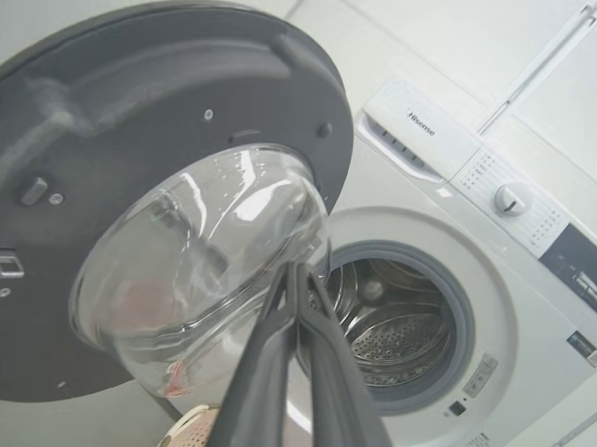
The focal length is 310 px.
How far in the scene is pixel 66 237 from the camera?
16.3 cm

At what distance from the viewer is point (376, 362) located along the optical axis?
56.1 cm

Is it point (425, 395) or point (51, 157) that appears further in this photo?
point (425, 395)

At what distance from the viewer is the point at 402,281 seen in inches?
20.99

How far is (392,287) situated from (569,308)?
0.877ft

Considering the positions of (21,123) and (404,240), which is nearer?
(21,123)

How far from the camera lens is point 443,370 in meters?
0.52

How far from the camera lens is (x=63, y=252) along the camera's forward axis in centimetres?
16.6

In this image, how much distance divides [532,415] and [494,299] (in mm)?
190

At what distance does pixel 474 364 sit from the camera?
50.7 cm

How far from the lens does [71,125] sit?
136 millimetres

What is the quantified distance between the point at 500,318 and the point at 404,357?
166 mm

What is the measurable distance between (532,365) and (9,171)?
658 millimetres

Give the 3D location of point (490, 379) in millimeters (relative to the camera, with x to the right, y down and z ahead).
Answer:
(307, 250, 496)

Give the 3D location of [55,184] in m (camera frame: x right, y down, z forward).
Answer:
(-0.118, -0.019, 0.144)

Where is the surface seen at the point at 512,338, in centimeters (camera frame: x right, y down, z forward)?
(33.6, 18.2, 48.7)

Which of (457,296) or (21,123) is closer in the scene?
(21,123)

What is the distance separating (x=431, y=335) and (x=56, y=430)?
0.65 meters

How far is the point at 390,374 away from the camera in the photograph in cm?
54.8

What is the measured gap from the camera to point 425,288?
522mm

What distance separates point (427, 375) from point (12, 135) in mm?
602
